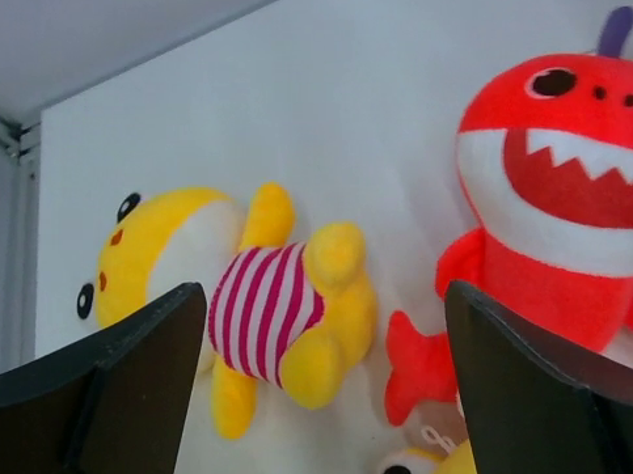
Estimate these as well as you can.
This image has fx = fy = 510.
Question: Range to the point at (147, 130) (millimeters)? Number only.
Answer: 463

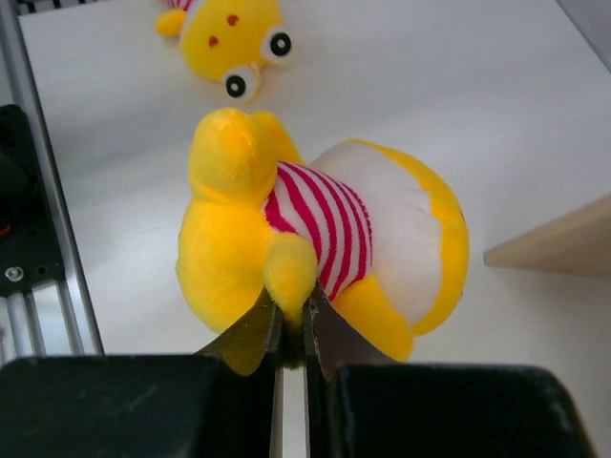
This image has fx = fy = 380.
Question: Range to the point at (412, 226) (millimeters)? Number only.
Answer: 188

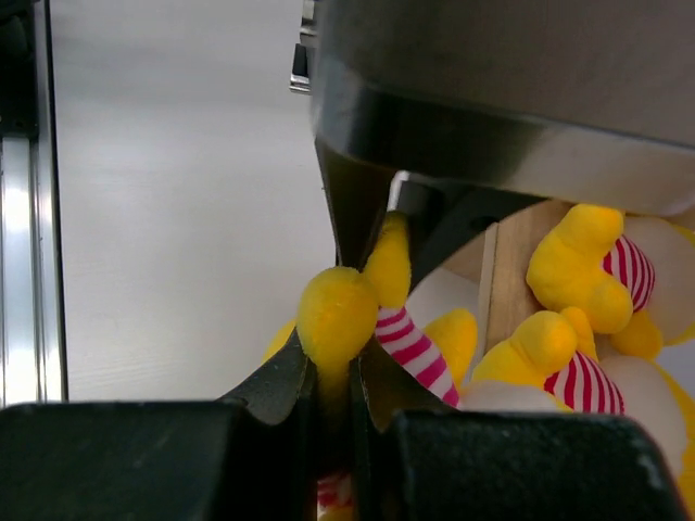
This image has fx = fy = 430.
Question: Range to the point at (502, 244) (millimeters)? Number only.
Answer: 371

